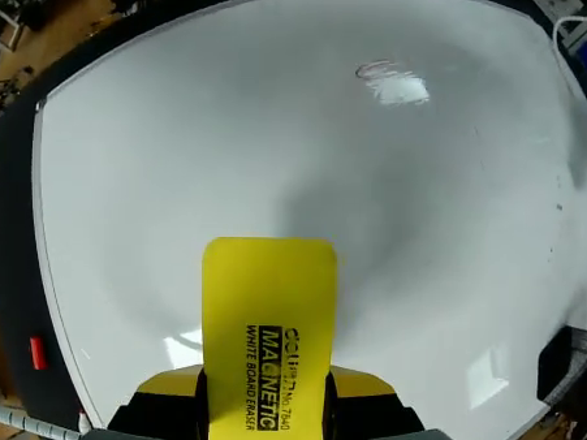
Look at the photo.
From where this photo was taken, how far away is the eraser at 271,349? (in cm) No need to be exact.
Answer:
9
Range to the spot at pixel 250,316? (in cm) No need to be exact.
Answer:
9
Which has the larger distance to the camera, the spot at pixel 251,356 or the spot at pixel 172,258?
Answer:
spot at pixel 172,258
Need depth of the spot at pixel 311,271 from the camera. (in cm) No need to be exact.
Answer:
9
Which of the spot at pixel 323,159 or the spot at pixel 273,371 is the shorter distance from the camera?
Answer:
spot at pixel 273,371
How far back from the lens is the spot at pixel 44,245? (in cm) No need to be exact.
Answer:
19
